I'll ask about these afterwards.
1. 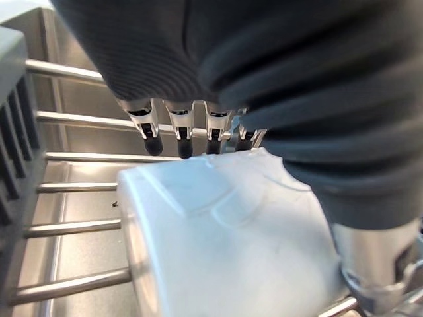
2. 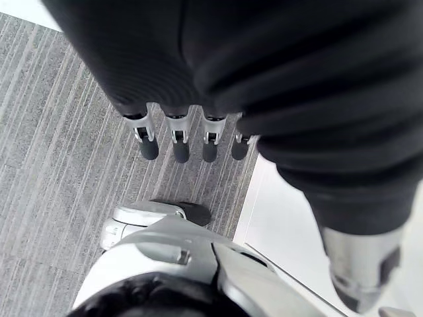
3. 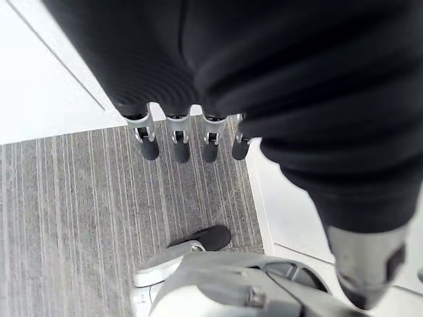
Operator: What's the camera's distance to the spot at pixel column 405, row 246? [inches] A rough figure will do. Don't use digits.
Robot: three inches
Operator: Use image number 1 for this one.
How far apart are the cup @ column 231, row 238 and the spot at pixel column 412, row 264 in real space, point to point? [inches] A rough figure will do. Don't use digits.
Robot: three inches
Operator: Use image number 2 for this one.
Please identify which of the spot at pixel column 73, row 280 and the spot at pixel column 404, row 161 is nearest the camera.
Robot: the spot at pixel column 404, row 161
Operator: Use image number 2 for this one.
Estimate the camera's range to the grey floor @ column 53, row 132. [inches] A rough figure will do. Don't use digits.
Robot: twenty-one inches
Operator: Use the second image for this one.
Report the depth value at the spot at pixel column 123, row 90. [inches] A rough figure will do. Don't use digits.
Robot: three inches
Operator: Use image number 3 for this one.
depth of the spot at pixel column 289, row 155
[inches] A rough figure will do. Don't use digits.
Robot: three inches
